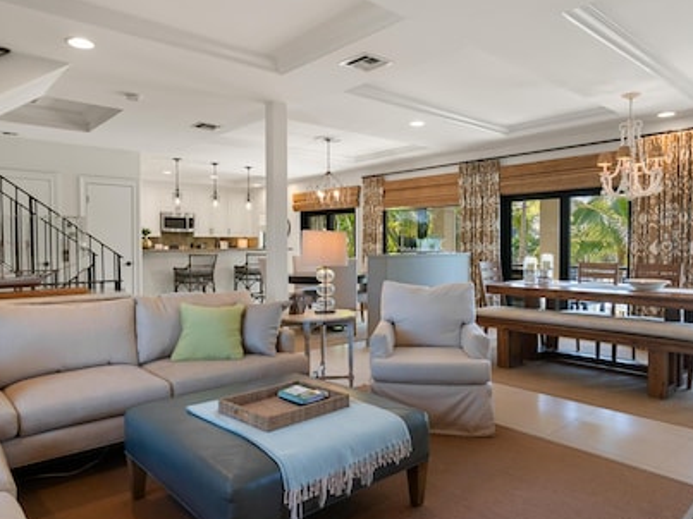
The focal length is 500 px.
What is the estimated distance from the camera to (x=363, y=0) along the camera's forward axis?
10.5 feet

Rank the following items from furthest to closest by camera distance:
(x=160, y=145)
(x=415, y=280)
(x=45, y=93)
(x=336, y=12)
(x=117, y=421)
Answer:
(x=160, y=145) → (x=415, y=280) → (x=45, y=93) → (x=336, y=12) → (x=117, y=421)

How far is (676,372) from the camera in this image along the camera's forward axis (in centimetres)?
416

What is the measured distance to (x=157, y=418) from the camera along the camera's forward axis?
2.32 meters

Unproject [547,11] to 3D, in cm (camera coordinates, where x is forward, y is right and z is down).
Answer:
(300, 123, -151)

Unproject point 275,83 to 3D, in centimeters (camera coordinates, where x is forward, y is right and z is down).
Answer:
(433, -61, -153)

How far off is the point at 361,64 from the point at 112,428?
306cm

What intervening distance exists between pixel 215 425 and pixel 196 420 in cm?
13

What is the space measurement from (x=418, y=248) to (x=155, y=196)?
6126 millimetres

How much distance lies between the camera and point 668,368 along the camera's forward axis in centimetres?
397

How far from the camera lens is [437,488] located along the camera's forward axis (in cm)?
257

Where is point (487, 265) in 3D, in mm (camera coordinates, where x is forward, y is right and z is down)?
(5684, 1616, 66)

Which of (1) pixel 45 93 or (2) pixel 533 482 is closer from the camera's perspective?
(2) pixel 533 482

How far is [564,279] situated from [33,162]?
295 inches

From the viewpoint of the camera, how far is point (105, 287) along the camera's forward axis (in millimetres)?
7705

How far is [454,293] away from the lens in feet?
12.2

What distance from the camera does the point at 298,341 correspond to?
643 centimetres

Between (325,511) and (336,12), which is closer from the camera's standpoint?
(325,511)

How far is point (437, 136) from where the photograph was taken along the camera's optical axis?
677 centimetres

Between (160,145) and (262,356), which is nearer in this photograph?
(262,356)

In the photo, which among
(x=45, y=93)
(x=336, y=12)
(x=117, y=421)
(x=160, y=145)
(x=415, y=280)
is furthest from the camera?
(x=160, y=145)

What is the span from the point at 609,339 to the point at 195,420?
3566mm

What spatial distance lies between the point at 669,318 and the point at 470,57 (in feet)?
10.8
